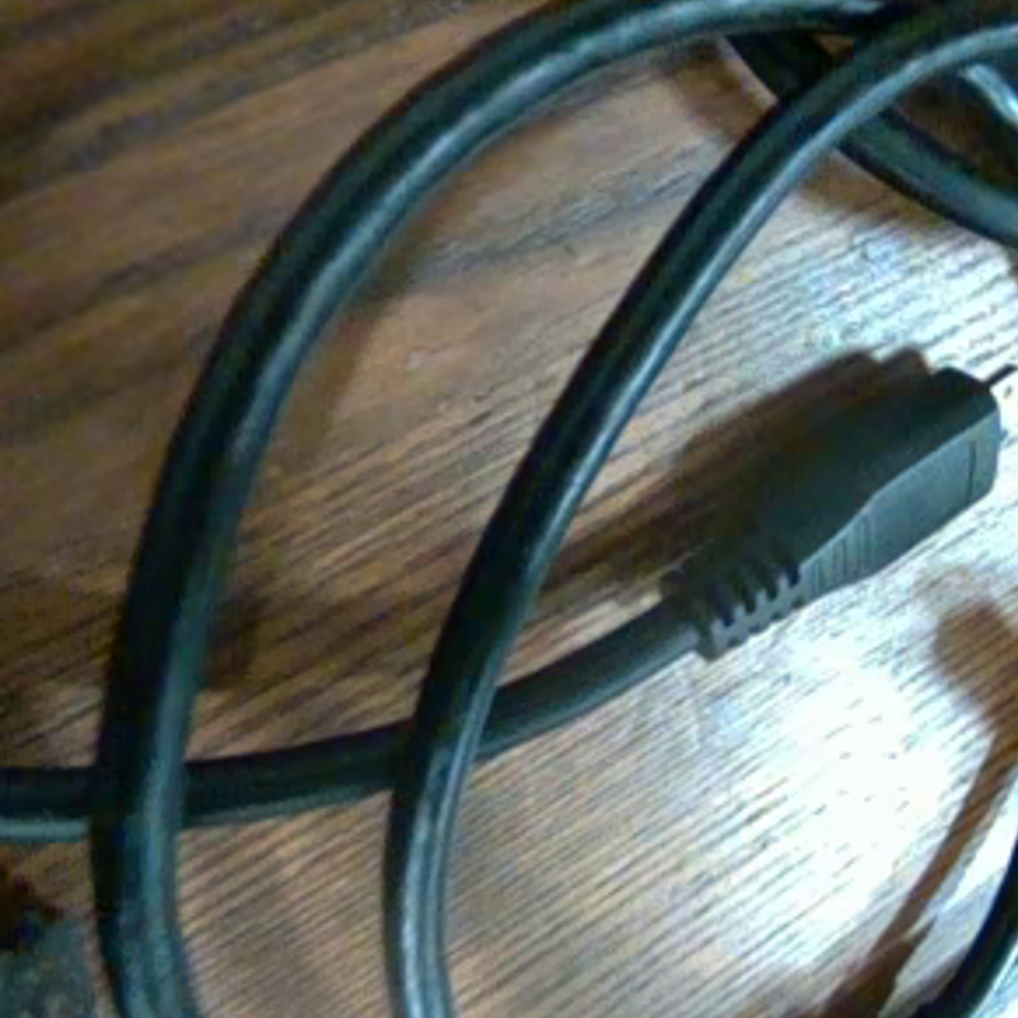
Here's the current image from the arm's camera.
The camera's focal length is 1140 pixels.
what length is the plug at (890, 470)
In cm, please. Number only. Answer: 4
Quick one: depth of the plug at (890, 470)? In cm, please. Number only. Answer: 12
